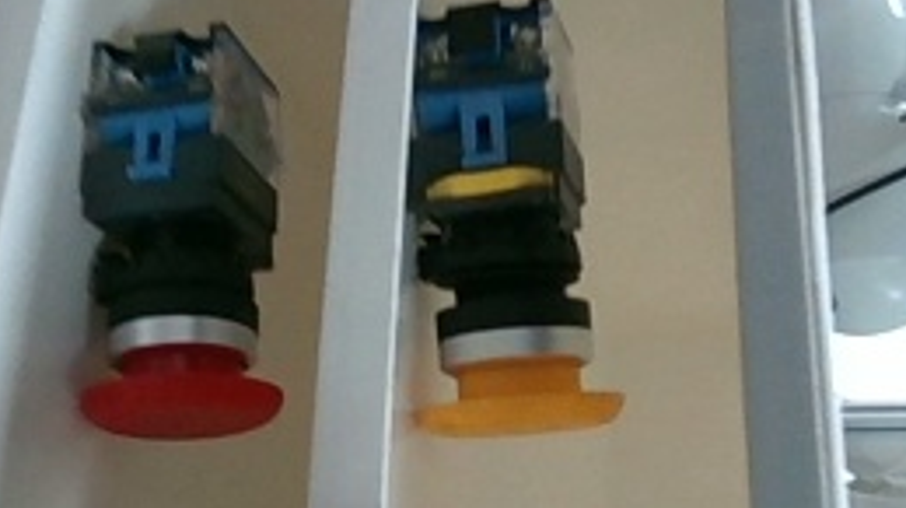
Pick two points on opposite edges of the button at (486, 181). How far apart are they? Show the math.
Physical size ≈ 7.7 cm
Edges: (461, 4), (522, 431)
Size in the image = √((522 − 461)² + (431 − 4)²) = 431 px
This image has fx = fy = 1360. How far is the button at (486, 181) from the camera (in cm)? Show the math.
Depth = focal length × physical size / size in the image = 1360 × 7.7 / 431 = 24.3 cm
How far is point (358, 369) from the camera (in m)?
0.207
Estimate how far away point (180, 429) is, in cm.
26.0
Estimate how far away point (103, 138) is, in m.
0.259
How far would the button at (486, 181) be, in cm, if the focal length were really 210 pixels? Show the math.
Depth = focal length × physical size / size in the image = 210 × 7.7 / 431 = 3.8 cm
